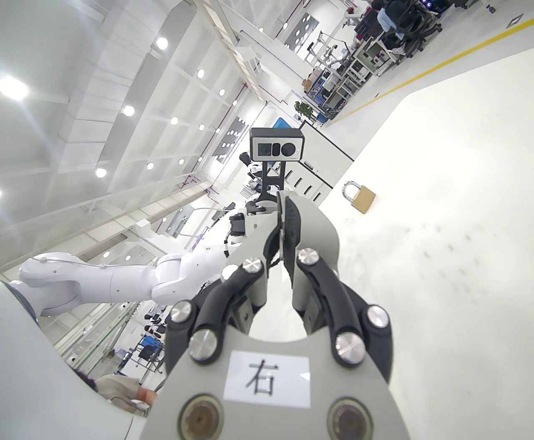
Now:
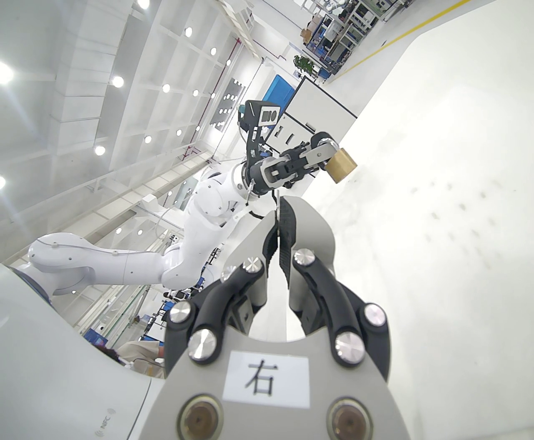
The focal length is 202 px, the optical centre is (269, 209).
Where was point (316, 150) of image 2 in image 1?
moved
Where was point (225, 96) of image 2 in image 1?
[229, 132]
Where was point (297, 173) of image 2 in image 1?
moved
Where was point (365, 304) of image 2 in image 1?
on the gripper
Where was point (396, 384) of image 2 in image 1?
hidden
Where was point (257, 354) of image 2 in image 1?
on the gripper
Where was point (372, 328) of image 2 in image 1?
on the gripper
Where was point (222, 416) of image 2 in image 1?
on the gripper
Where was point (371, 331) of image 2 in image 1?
on the gripper
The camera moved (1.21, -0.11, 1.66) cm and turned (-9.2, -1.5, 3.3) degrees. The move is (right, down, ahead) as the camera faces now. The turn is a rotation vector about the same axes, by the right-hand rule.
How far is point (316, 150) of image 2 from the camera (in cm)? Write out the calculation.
Match in image 1: it moved, so can't triangulate
Depth ~ 28.9 cm
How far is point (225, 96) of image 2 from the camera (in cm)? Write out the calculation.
Match in image 1: (229, 132)
Lens distortion: small
Without the rotation = (229, 132) rotated by (9.2, 1.5, -3.3) degrees = (226, 95)
Disparity in x = 226 - 225 = 1 px, too small to triangulate
Depth ~ 519.3 cm
